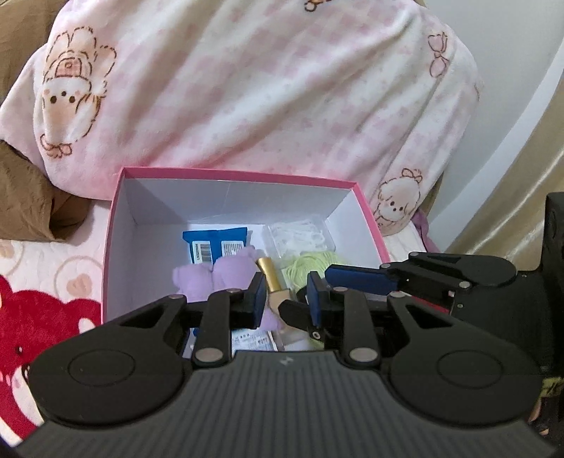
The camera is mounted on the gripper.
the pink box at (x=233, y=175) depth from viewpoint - 279 millimeters
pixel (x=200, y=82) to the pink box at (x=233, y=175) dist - 107 millimeters
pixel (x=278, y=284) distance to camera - 309 millimeters
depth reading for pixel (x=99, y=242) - 277 millimeters
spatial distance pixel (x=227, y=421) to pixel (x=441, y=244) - 1064 millimeters
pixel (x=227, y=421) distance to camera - 38 millimeters
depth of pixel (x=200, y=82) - 233 millimeters
